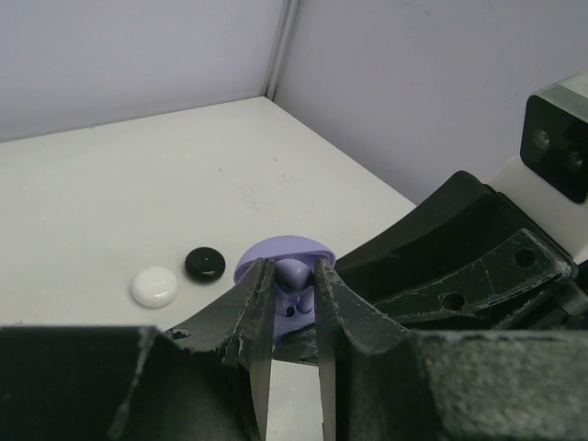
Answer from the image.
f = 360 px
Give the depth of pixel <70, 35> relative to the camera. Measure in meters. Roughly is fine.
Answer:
In this image, the depth of pixel <70, 35> is roughly 0.50 m.
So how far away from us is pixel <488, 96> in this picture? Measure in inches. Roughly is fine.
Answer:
Pixel <488, 96> has a depth from the camera of 23 in.
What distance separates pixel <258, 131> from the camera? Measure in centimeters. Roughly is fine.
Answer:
Looking through the camera, pixel <258, 131> is about 73 cm away.
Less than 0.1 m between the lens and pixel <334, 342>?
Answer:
yes
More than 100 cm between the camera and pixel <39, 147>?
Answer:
no
